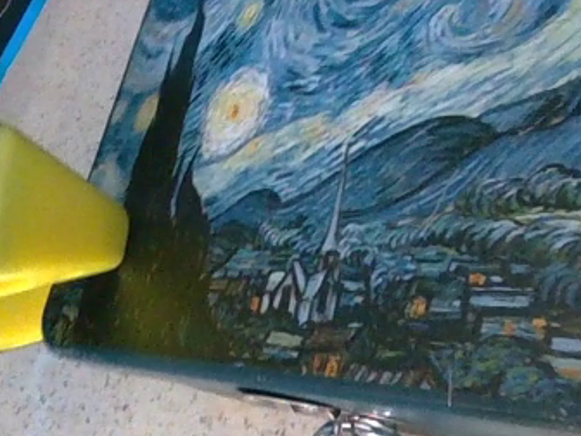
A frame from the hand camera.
**How far is the spot at pixel (400,327) from me, looking through this camera?
1. 14.8 cm
2. 10.2 cm
3. 21.4 cm**
2.

**How far does the spot at pixel (389,414) lie from the point of view of this shot?
1. 11.4 cm
2. 7.4 cm**
1.

**Compute the norm of the vector from the spot at pixel (23,185) to the spot at pixel (389,414).
1. 5.0 cm
2. 9.0 cm**
2.

**How far apart, point to point, are the spot at pixel (9,256) and the spot at pixel (519,32)?
1. 22.4 cm
2. 5.2 cm
3. 10.8 cm
4. 46.8 cm**
3.

**Work out how far the spot at pixel (519,32) is from the camera's viewpoint.
1. 5.1 cm
2. 10.9 cm
3. 7.4 cm**
2.

**Based on this photo, what's the distance between the spot at pixel (510,135) and the spot at pixel (151,294)?
1. 8.7 cm
2. 14.1 cm**
1.

**Estimate the camera's range to the spot at pixel (510,135).
1. 18.5 cm
2. 10.2 cm
3. 3.1 cm
4. 5.6 cm**
2.

**Does the spot at pixel (23,185) lie beyond 40 cm of the camera?
1. No
2. Yes**
1.

